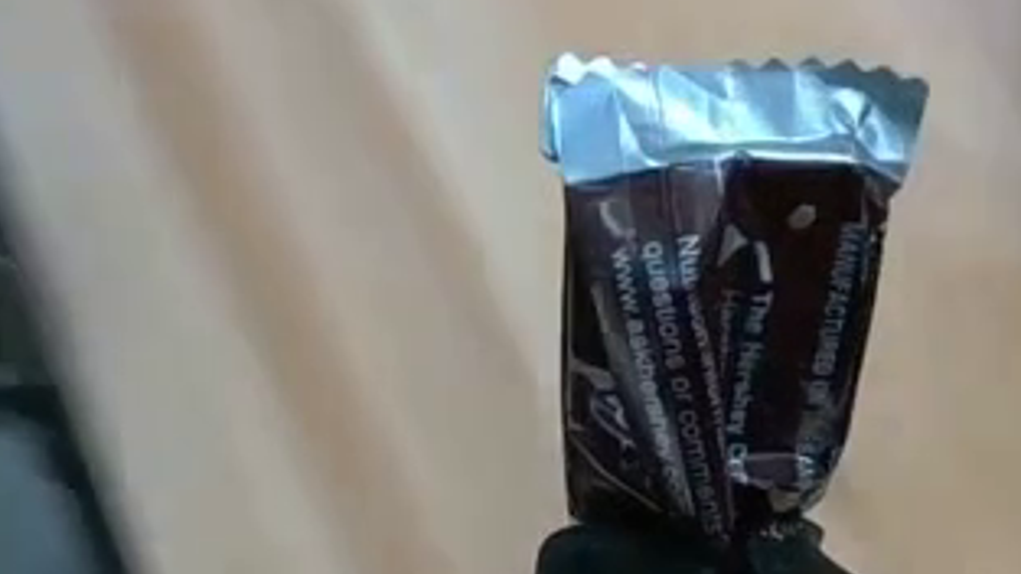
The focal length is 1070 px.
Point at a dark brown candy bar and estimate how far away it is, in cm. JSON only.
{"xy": [732, 164], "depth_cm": 8.6}
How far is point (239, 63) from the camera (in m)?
0.255
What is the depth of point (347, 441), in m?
0.239
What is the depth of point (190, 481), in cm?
26.7
